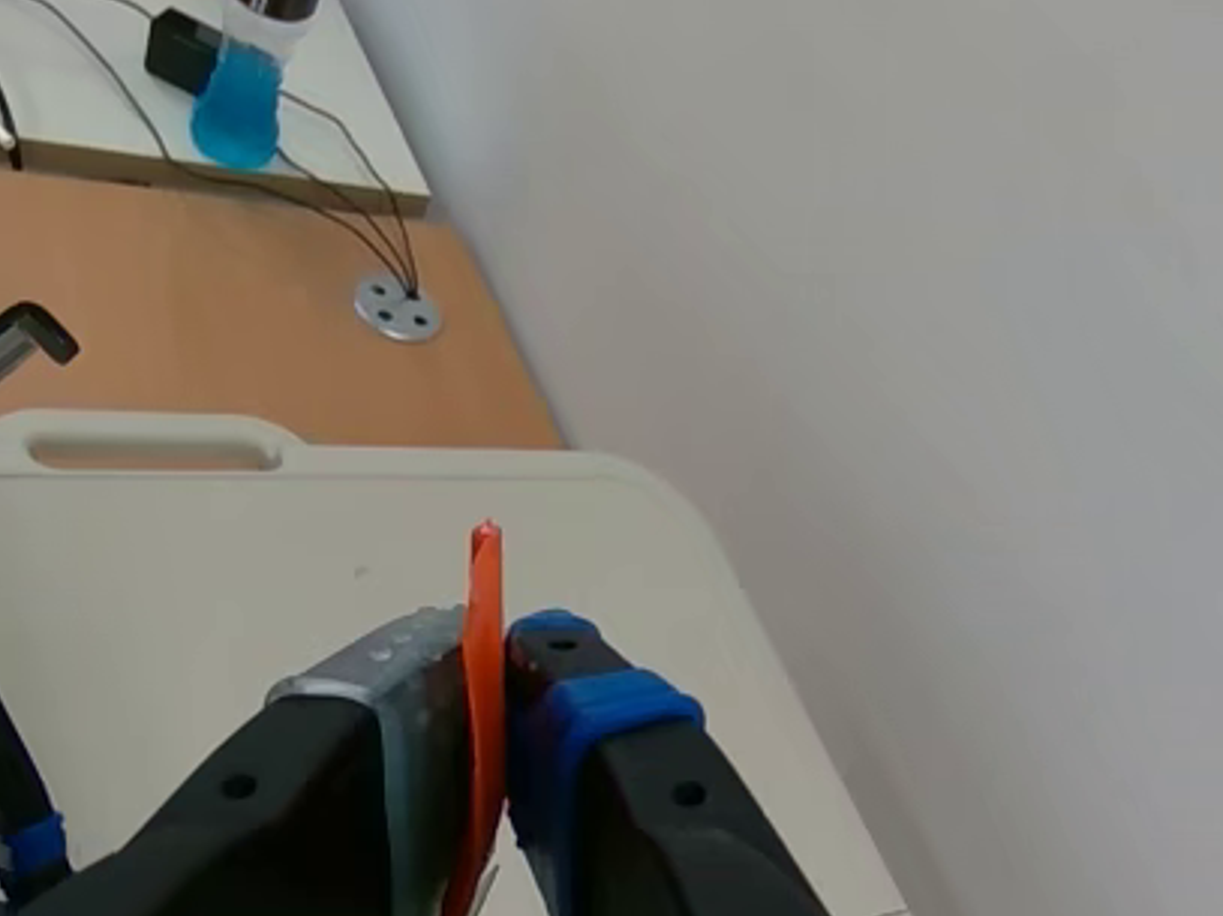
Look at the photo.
Pushing the blue solution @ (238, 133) to the handle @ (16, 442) moves it, in depth from the camera, closer
The way the blue solution must go, vertically in the frame, to land at the handle is down.
To sit at the horizontal centre of the frame, the blue solution should move right.
